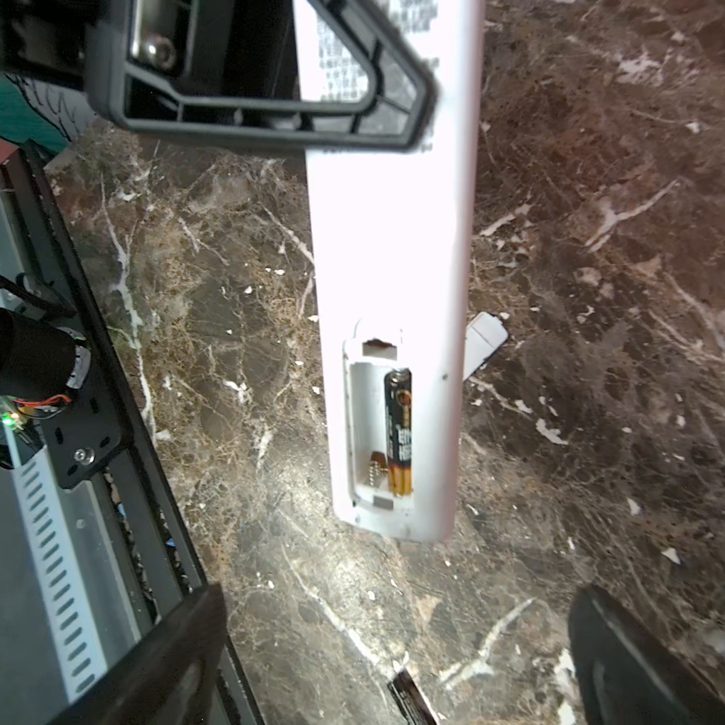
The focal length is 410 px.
The separation between the fingertips and the battery located at (396, 381) measures 6 cm.
